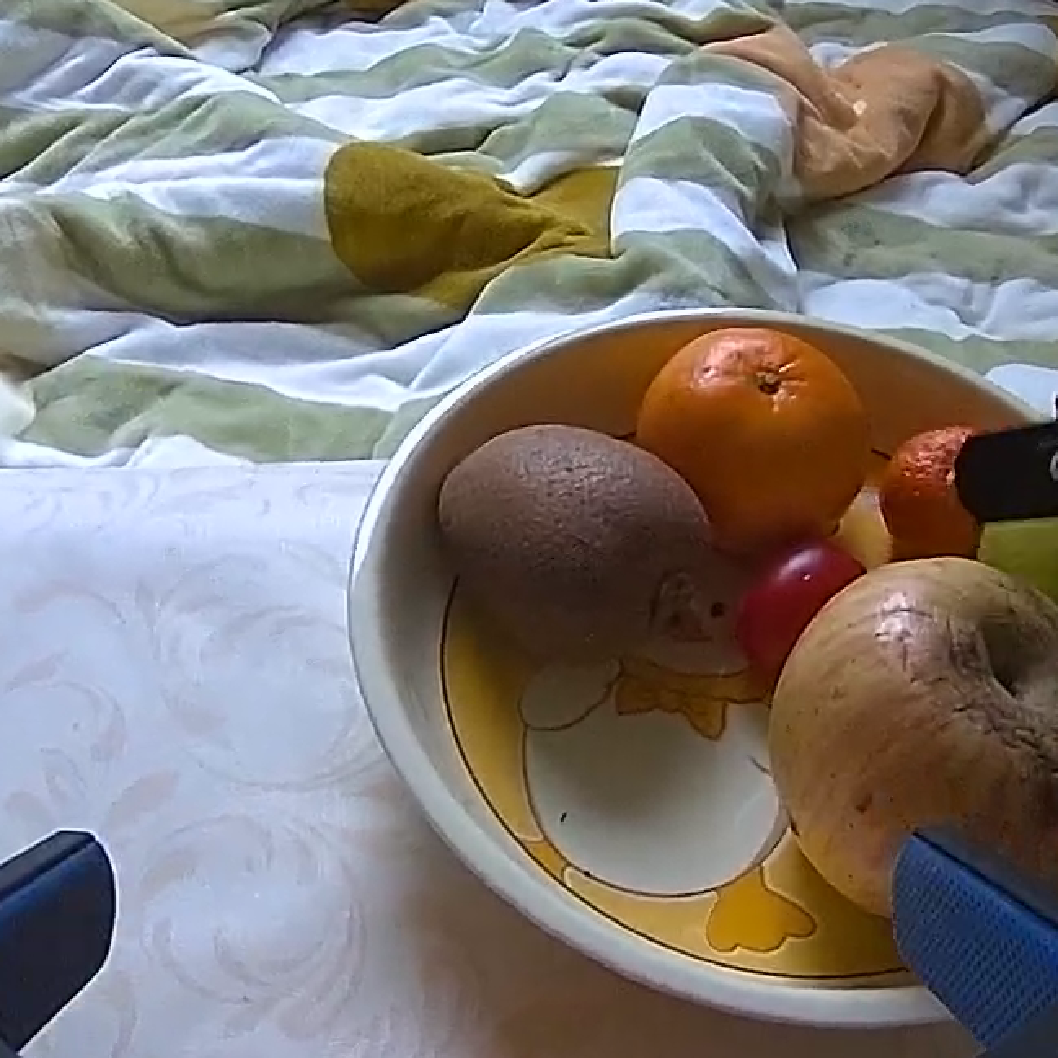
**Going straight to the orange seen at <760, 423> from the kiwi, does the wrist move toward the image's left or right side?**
right

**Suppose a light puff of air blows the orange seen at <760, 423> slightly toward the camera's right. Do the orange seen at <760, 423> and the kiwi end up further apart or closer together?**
further apart

